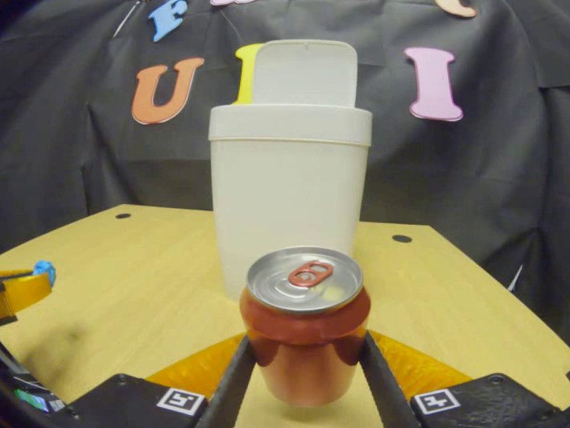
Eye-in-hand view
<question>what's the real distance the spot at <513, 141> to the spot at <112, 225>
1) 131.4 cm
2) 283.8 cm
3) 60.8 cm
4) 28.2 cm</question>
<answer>1) 131.4 cm</answer>
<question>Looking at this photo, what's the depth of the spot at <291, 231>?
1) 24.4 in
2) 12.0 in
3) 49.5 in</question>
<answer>2) 12.0 in</answer>
